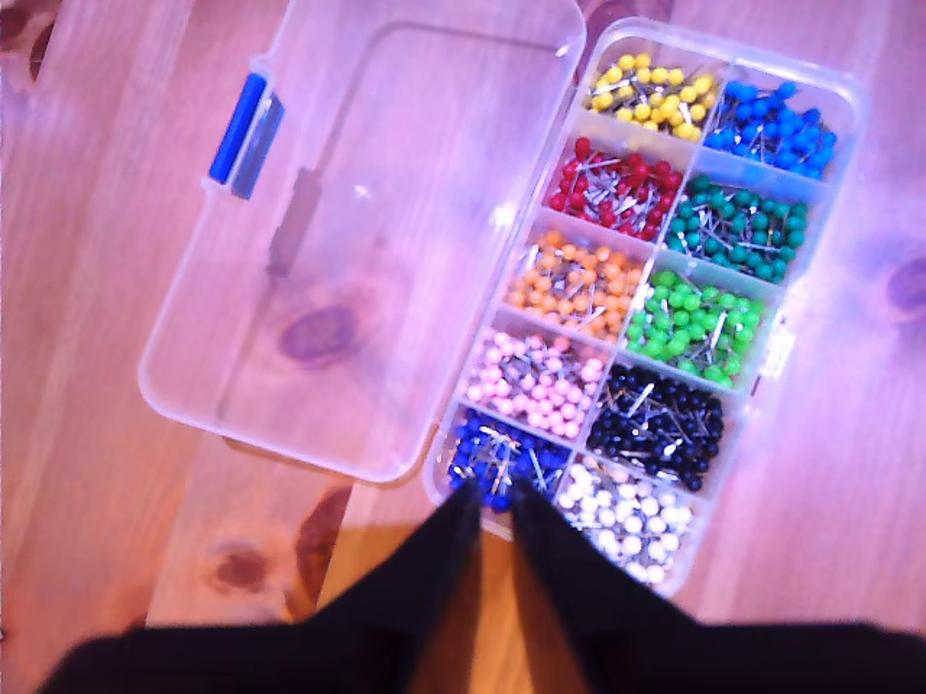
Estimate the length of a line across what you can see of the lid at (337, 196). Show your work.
Physical span ~ 7.2 cm
Edges: (217, 154), (503, 255)
Span in pixels = sqrt((503 - 217)**2 + (255 - 154)**2) = 303 px
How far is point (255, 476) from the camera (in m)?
0.182
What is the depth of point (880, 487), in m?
0.155
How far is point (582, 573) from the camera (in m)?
0.091
